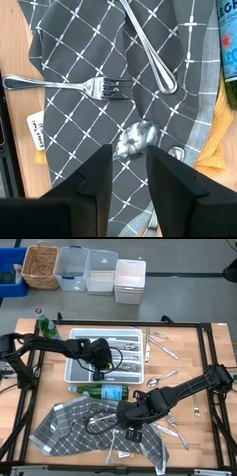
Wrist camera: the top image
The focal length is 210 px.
Input: Report the spoon handle at x=148, y=46's offset above or below the gripper's aim line in the tool frame. No need to be exact. Don't use digits.
Output: Five centimetres up
Input: How far left/right must the TCP travel to sit in line with the spoon handle at x=148, y=46? No need to be exact. Don't use digits.
Output: Three centimetres right
Input: How much space is there between your fingertips and the fork at x=66, y=84? No need to be exact. Don't use digits.
Output: Seventeen centimetres
Input: What is the depth gap between the gripper fingertips and the spoon handle at x=148, y=46, along the approach direction only? No need to be exact. Don't use digits.
Output: Sixteen centimetres
